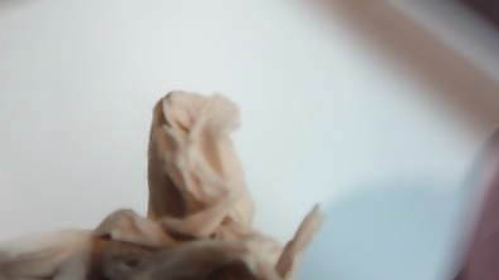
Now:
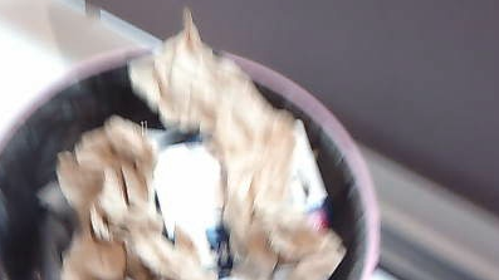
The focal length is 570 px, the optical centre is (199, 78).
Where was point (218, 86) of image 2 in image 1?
out of view
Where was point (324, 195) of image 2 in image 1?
out of view
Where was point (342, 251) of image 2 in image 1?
out of view
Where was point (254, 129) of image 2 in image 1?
out of view
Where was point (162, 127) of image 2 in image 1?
out of view
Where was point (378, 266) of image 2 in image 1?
out of view
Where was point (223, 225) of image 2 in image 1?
out of view
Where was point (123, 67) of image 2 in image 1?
out of view
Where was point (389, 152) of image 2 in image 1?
out of view
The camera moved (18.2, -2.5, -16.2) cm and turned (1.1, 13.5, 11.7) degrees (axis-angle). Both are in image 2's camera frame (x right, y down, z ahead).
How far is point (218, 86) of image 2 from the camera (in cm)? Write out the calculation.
In image 1: out of view, so can't triangulate
Depth by eye ≈ 40.7 cm
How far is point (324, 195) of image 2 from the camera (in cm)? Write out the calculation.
In image 1: out of view, so can't triangulate
Depth by eye ≈ 38.5 cm
